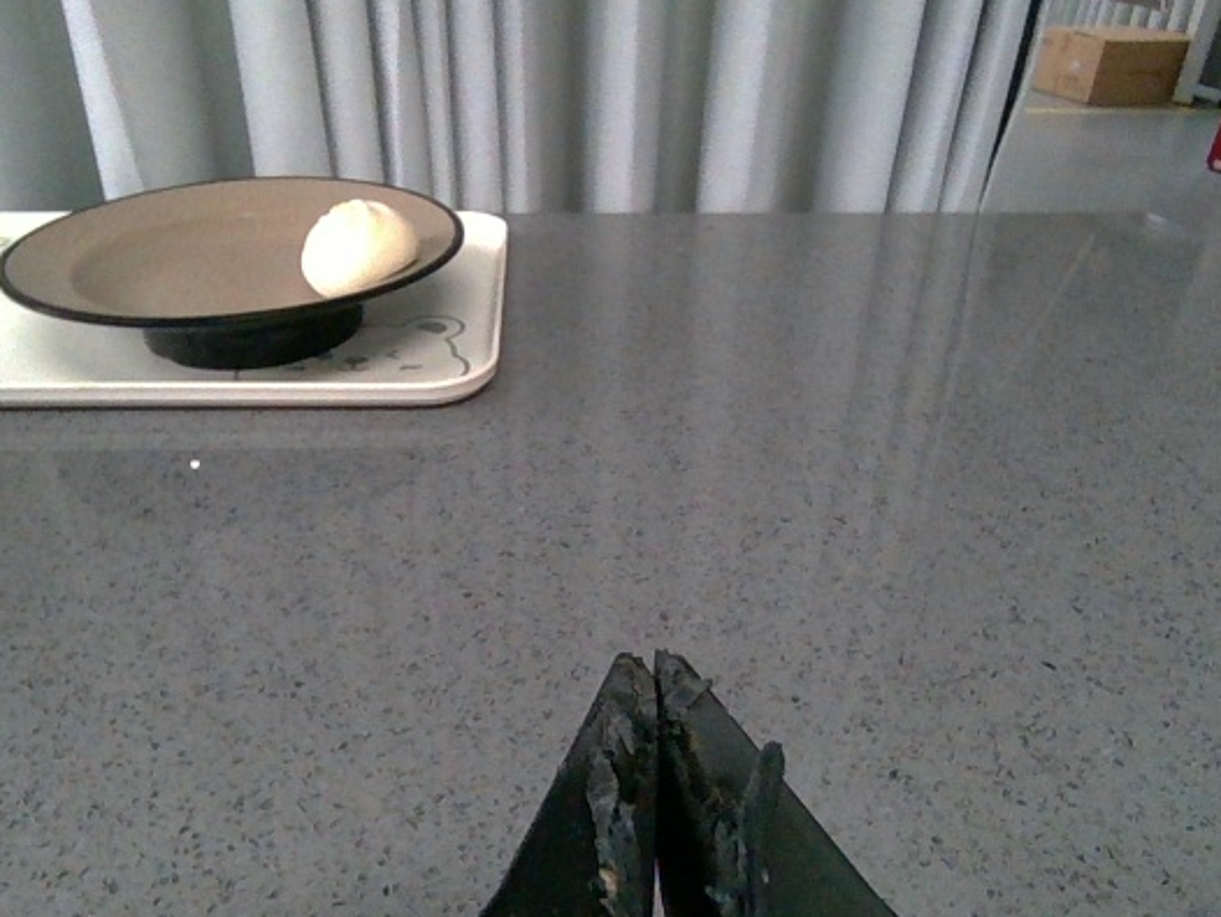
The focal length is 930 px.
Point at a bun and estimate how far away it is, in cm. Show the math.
Pixel: (360, 249)
Edge pixels: (302, 268), (409, 222)
Size in pixels = √((409 - 302)² + (268 - 222)²) = 116 px
True size ≈ 5.8 cm
Depth = focal length · true size / size in pixels = 930 · 5.8 / 116 = 46.5 cm
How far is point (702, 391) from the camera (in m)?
0.444
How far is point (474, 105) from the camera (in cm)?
65.4
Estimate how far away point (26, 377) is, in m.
0.440
